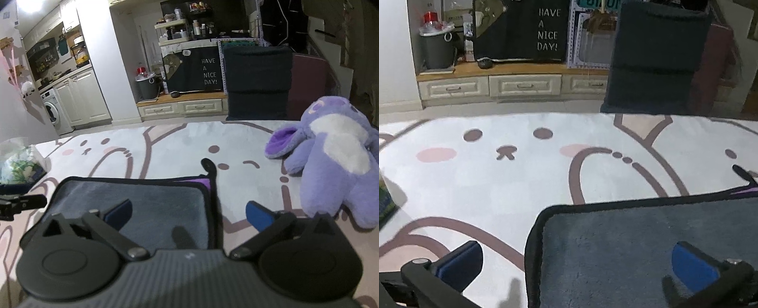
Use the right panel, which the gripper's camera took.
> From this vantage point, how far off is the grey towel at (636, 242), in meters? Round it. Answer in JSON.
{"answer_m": 0.23}
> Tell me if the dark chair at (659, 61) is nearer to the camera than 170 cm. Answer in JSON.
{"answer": true}
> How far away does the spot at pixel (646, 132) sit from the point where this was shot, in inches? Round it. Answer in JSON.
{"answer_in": 15}
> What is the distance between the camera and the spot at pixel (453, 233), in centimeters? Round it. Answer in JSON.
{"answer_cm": 23}
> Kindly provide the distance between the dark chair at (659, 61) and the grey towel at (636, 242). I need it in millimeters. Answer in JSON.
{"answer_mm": 926}
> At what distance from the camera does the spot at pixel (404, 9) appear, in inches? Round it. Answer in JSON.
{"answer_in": 56}
